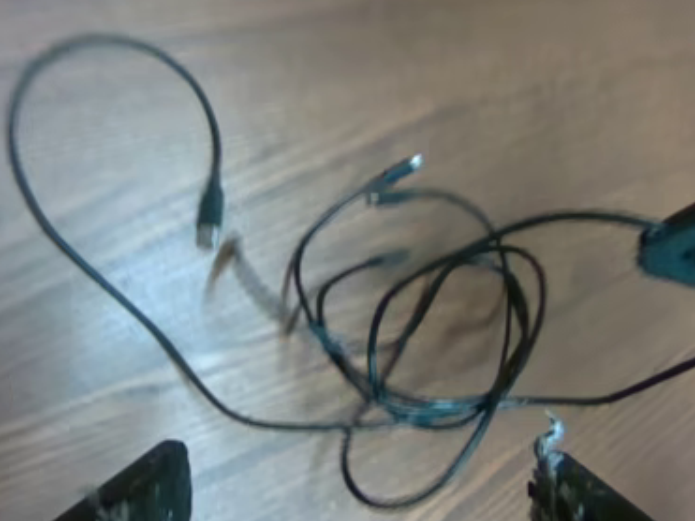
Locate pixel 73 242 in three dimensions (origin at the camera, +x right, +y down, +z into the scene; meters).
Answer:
(-0.169, -0.011, 0.382)

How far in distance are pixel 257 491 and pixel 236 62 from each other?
298 mm

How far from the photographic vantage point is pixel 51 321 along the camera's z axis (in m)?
0.371

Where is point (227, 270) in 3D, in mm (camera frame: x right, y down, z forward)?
(-81, 7, 417)

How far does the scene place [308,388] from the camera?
0.427m

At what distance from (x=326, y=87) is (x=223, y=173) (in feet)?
0.356

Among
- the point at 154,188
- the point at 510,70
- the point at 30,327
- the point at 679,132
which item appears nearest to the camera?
the point at 30,327

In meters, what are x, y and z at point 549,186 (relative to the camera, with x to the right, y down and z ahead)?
(0.182, -0.066, 0.541)

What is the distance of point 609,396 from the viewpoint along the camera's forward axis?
53.5cm

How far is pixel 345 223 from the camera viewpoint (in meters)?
0.457

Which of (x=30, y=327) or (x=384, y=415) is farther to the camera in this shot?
(x=384, y=415)

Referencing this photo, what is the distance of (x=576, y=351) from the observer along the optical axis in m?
0.526

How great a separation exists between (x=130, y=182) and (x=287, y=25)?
0.559 ft

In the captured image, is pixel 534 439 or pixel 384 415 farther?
pixel 534 439

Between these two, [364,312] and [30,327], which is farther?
[364,312]

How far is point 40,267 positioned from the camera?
0.373 metres

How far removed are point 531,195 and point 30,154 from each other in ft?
1.269

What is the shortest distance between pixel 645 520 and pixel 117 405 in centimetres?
36.1

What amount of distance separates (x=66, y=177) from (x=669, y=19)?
0.620 meters

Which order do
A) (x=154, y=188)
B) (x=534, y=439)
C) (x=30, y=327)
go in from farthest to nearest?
(x=534, y=439), (x=154, y=188), (x=30, y=327)

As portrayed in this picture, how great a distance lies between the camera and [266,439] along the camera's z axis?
1.350 ft

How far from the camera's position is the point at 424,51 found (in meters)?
0.507

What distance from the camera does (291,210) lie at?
1.447 ft
